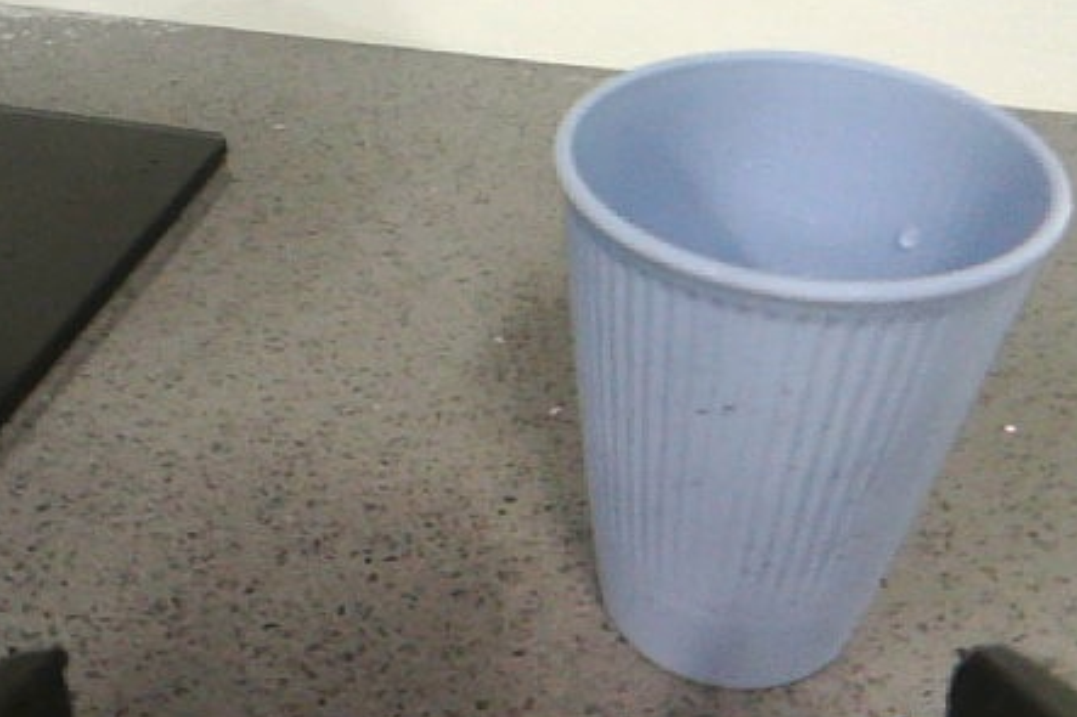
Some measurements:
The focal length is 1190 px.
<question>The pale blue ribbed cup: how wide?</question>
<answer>My estimate is 6.9 centimetres.</answer>
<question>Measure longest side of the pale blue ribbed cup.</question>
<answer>I'd say 11.4 centimetres.</answer>
